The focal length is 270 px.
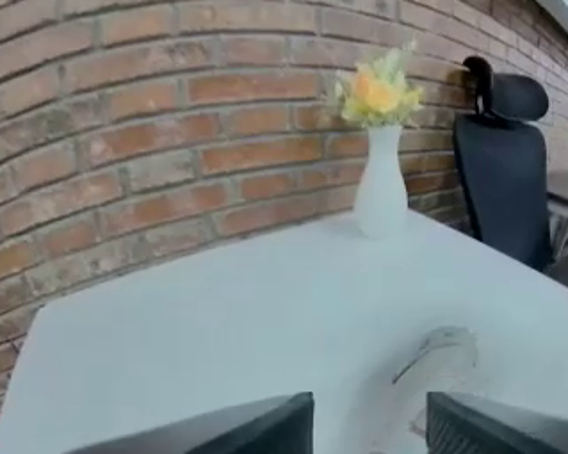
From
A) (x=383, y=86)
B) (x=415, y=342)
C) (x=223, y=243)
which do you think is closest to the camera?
(x=415, y=342)

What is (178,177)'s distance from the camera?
0.486 metres

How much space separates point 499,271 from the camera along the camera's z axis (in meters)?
0.337

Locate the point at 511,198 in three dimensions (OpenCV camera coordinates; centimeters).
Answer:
(58.4, -9.6, 54.2)

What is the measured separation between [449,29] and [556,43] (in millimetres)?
757

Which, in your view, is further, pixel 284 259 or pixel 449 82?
pixel 449 82

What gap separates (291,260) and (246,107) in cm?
28.0

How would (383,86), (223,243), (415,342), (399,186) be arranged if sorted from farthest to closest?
(223,243) → (399,186) → (383,86) → (415,342)

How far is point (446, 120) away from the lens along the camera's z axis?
0.630 meters

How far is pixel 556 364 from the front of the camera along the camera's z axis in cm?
17.2

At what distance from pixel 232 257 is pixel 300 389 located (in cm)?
30.2

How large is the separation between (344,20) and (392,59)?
179mm

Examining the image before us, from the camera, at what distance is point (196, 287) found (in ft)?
1.435

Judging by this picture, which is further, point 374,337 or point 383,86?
point 383,86

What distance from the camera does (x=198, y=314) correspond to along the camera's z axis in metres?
0.378

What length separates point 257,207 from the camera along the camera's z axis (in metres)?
0.553

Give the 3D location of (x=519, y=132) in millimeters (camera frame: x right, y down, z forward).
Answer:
(643, -303, 568)

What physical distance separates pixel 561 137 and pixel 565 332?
1400 mm

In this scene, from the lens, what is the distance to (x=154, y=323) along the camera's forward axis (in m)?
0.375

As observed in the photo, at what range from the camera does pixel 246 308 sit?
37.1cm

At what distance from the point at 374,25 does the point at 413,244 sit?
0.465m

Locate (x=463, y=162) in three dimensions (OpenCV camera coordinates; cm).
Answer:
(38.0, -15.4, 49.6)

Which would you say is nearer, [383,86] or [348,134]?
[383,86]
